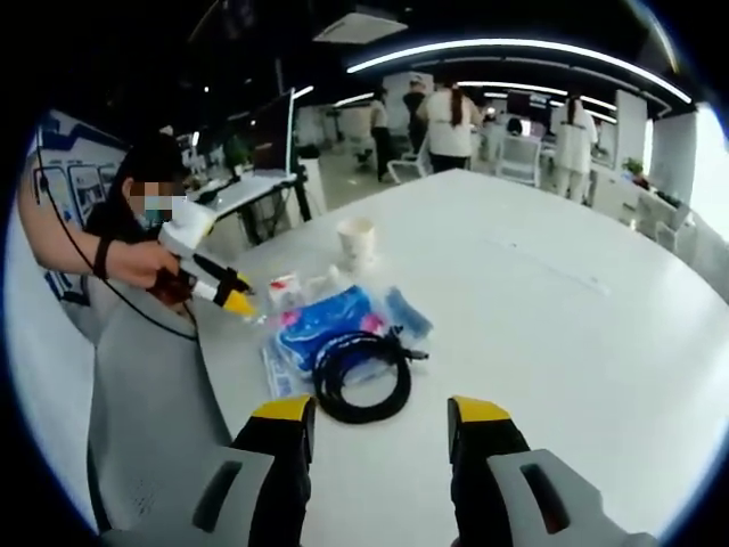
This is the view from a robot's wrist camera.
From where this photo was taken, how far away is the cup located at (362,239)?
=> ~388 mm
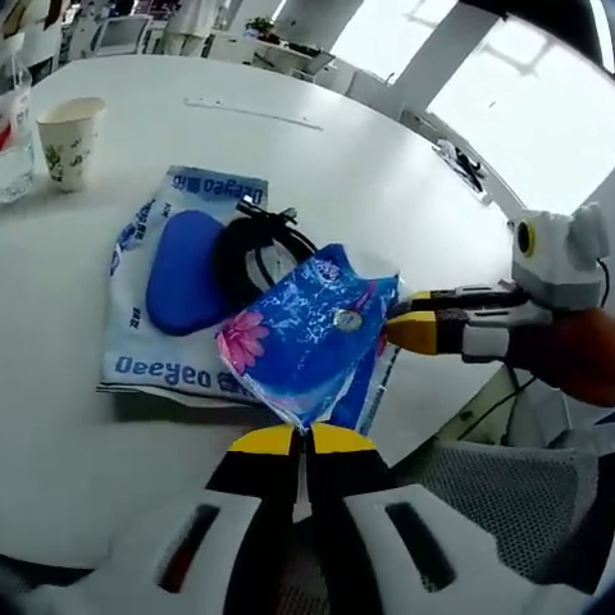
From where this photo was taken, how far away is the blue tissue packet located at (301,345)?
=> ~142 mm
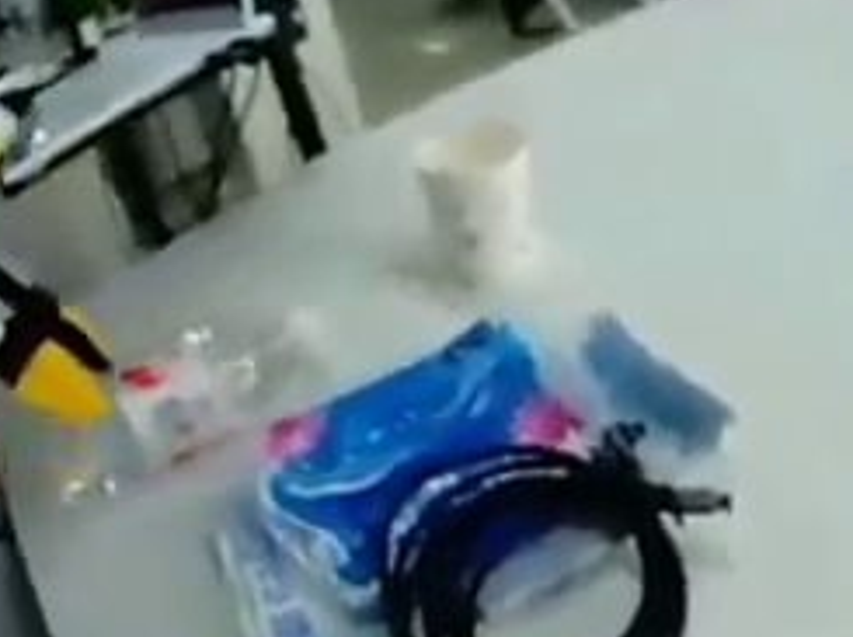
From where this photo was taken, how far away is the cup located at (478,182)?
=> ~389 mm
